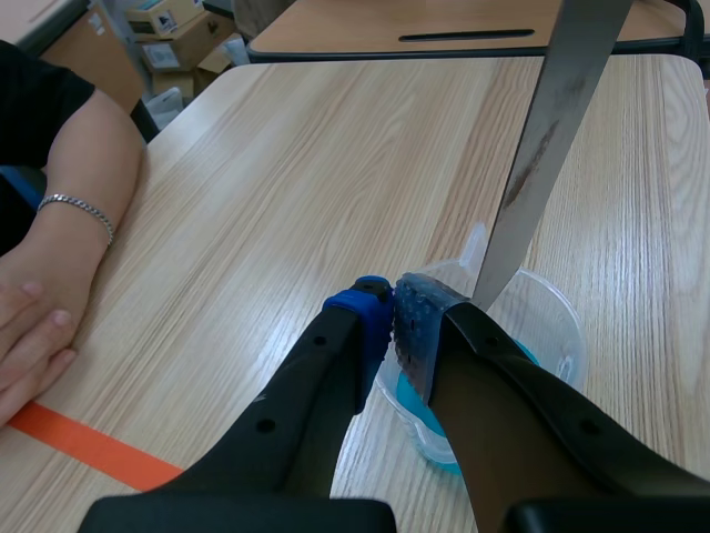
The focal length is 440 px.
### Give me the depth of point [276, 444].
[A] 6.4 cm
[B] 3.4 cm
[A]

### is point [341, 258] closer than 20 cm to the camera
[A] No
[B] Yes
[A]

### Figure out whether point [375, 222] or point [662, 398] is nearer the camera.
[A] point [375, 222]
[B] point [662, 398]
[B]

### What distance separates point [158, 356] from the camera?
[A] 12.6 cm
[B] 20.3 cm
[C] 32.6 cm
[D] 7.8 cm
[C]

### What is the distance between point [662, 398] and point [141, 231], measured point to point?
[A] 68.4 cm
[B] 44.2 cm
[C] 28.5 cm
[B]

### Estimate the distance from the camera to point [141, 231].
[A] 85.2 cm
[B] 42.9 cm
[C] 21.6 cm
[B]

### How much distance separates the camera from point [649, 213]?
[A] 22.5 cm
[B] 32.2 cm
[B]

### How far apart are point [276, 444] and point [375, 222] in real space, point to point?
[A] 31.8 cm
[B] 55.9 cm
[A]

